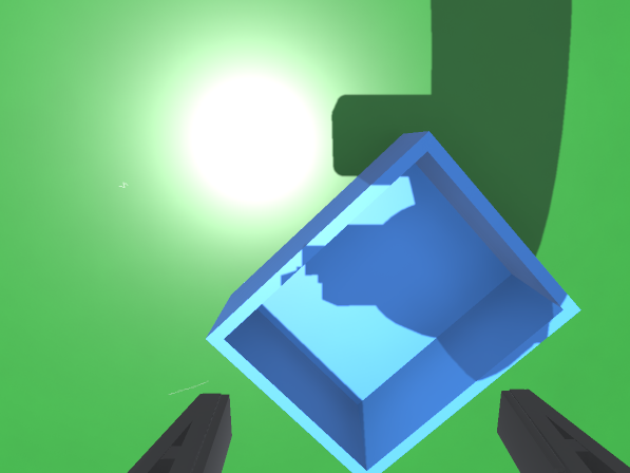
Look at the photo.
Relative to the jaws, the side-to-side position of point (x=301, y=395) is 0.021m left.
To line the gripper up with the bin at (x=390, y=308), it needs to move 0.032m right.
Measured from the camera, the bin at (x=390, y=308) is 0.284m away.
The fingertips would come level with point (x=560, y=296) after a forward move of 0.112m.
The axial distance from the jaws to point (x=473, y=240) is 0.174m.
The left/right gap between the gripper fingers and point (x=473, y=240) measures 0.080m right.
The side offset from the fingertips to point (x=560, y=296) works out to 0.103m right.
